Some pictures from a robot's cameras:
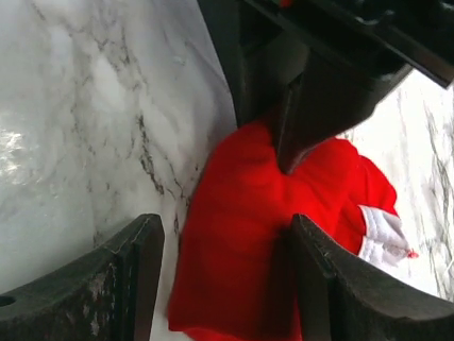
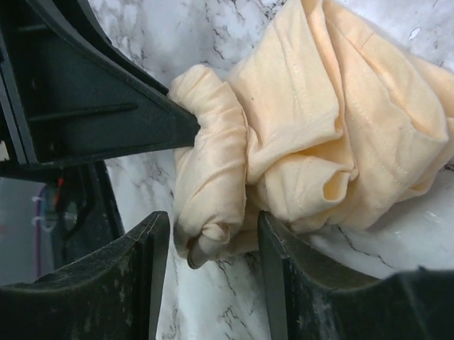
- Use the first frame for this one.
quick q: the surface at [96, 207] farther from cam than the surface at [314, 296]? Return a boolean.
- True
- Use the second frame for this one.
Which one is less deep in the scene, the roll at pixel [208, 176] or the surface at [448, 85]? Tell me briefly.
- The surface at [448, 85] is closer to the camera.
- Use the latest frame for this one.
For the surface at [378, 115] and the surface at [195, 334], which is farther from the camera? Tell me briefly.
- I'd go with the surface at [195, 334].
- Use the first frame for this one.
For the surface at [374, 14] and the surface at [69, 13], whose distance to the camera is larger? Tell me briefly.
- The farther one is the surface at [69, 13].
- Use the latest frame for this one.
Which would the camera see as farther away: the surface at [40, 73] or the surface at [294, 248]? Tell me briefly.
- Looks like the surface at [40, 73].
